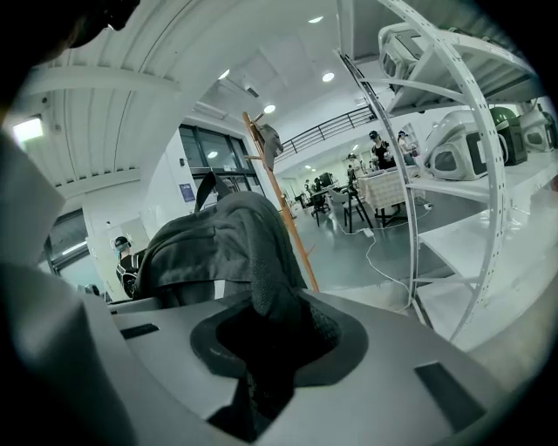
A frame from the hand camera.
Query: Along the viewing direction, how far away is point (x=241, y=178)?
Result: ~4840 millimetres.
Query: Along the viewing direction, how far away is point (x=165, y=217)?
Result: ~2048 millimetres.
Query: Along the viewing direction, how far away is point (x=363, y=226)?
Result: ~2007 millimetres.
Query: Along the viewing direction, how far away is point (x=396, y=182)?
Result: ~1249 millimetres.
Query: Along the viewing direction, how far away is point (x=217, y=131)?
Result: ~4060 millimetres.
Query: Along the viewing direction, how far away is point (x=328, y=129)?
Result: ~4700 millimetres.
